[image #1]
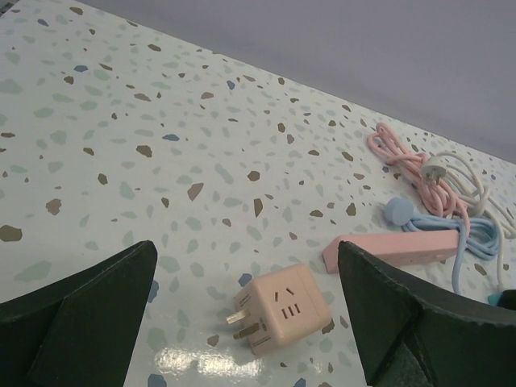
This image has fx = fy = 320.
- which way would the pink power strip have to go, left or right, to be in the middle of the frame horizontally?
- left
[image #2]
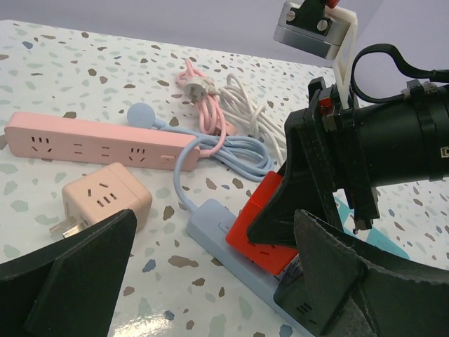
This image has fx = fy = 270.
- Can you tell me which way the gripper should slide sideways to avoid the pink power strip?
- right
